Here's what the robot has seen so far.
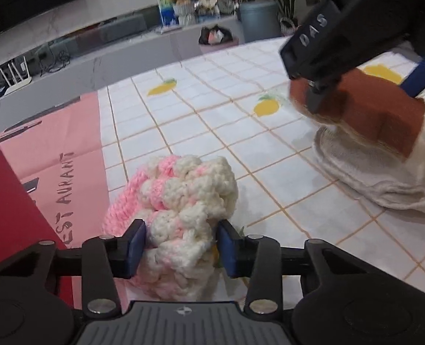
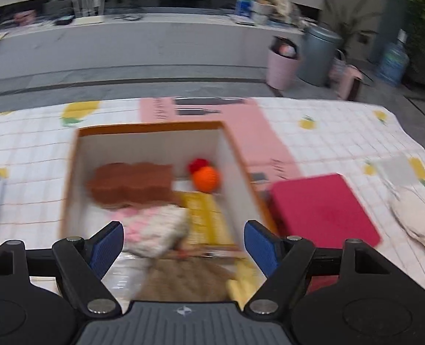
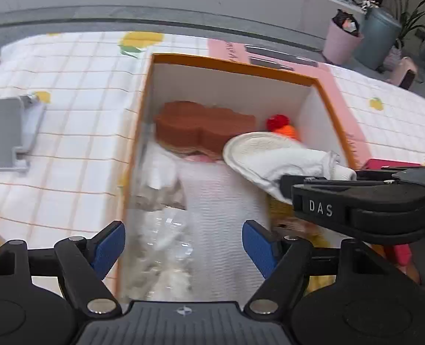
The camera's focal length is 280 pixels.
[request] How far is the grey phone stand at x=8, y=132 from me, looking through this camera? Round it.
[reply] 11 inches
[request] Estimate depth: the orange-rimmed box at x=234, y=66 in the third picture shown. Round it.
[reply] 12 inches
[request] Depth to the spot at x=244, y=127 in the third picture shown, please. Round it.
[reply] 12 inches
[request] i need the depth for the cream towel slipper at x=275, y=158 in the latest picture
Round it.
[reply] 9 inches
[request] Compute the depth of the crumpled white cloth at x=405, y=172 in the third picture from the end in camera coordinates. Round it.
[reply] 7 inches
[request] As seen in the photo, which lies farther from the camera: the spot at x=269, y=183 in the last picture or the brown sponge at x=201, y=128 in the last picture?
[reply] The brown sponge at x=201, y=128 in the last picture
